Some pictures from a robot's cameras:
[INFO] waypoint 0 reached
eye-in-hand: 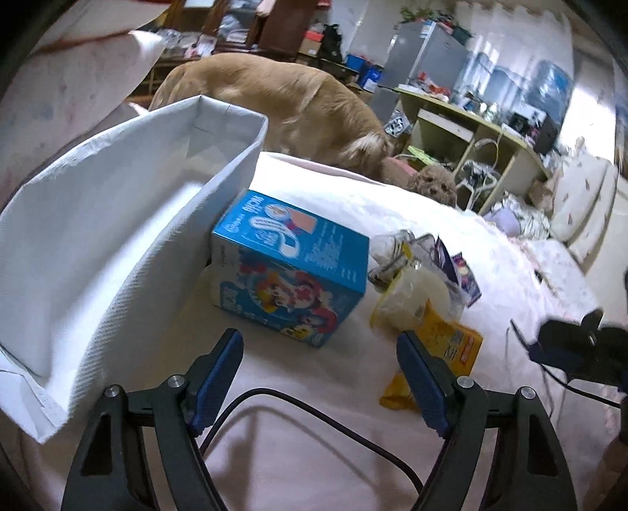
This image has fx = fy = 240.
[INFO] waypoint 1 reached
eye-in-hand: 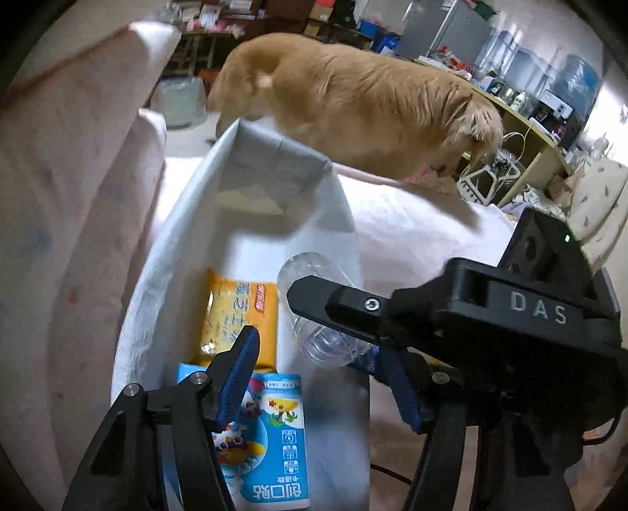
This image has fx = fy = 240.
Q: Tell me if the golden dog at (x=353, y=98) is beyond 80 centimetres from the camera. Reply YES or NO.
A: NO
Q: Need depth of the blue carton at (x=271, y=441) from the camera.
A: 10.7 centimetres
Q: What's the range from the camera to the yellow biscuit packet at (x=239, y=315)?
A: 17.8 centimetres
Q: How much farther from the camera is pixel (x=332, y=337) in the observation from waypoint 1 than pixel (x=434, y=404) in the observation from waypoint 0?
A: 4.7 centimetres
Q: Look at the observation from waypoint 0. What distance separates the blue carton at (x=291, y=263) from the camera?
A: 13.9 centimetres
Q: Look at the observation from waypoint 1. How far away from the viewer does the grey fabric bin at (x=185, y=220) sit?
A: 11.9 centimetres
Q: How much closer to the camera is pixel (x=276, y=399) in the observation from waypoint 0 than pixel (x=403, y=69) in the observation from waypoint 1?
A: 16.8 centimetres
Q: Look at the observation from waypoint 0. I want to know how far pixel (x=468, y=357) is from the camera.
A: 18.1 centimetres
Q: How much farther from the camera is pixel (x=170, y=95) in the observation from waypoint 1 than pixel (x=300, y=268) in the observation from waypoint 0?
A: 59.3 centimetres
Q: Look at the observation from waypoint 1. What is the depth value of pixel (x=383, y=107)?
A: 36.2 centimetres
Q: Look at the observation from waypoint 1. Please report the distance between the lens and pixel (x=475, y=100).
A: 32.3 centimetres
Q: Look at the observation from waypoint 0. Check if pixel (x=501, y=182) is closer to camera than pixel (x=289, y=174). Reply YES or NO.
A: NO
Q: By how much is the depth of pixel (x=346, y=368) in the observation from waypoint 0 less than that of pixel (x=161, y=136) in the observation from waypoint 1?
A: 4.2 centimetres
